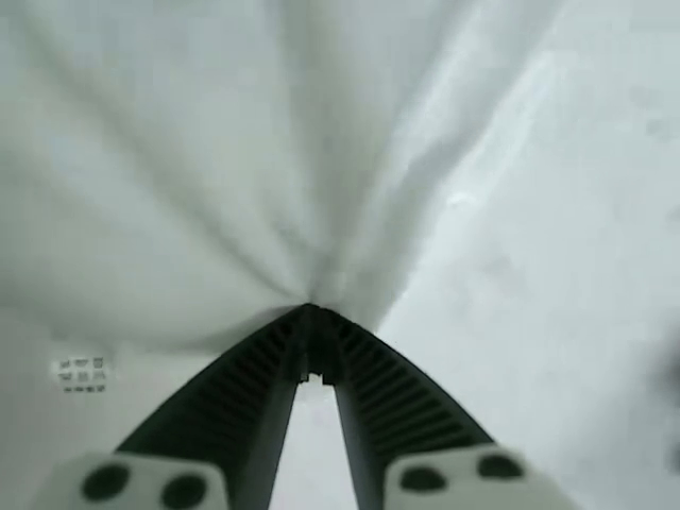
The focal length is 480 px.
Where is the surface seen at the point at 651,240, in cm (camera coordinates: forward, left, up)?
(12.2, -7.6, 0.4)

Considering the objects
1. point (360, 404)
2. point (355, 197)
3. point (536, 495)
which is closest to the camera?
point (536, 495)

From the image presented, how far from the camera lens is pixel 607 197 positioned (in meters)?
0.119

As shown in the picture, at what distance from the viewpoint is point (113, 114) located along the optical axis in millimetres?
111

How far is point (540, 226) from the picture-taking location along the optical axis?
12.0 centimetres

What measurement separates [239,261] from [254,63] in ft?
0.155

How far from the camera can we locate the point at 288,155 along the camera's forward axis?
0.114m

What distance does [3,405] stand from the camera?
5.15 inches

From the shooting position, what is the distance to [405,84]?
4.33 inches

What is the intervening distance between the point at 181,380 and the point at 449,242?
0.265 ft

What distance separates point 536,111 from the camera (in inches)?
4.43

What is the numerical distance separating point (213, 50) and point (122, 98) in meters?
0.024

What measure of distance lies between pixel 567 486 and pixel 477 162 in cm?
10.1

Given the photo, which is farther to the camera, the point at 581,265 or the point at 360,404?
the point at 581,265

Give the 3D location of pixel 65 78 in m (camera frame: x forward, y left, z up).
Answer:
(0.108, 0.064, 0.040)

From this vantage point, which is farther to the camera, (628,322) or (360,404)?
(628,322)

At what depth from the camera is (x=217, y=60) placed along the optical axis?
4.25 inches

